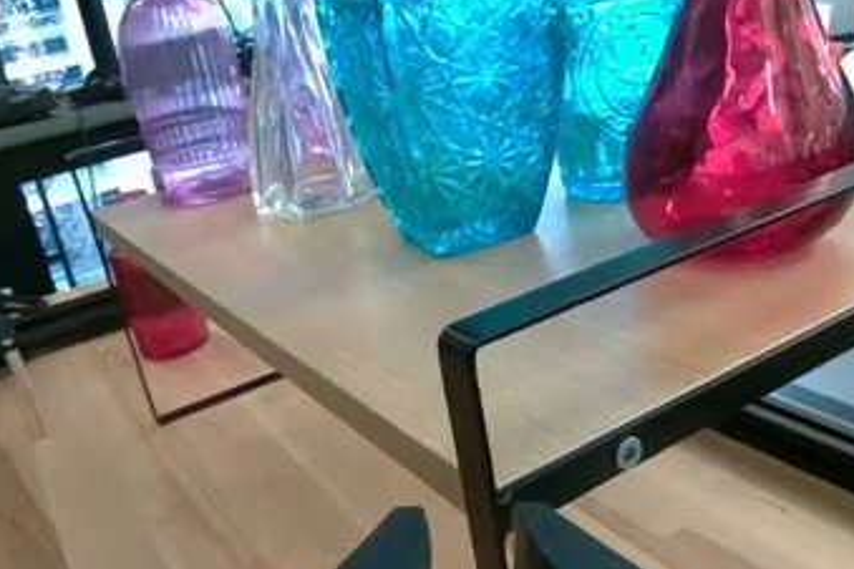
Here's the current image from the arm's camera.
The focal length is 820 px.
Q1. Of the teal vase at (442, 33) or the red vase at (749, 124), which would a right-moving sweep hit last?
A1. The red vase.

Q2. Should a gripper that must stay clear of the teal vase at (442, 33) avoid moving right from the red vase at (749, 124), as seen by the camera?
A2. No.

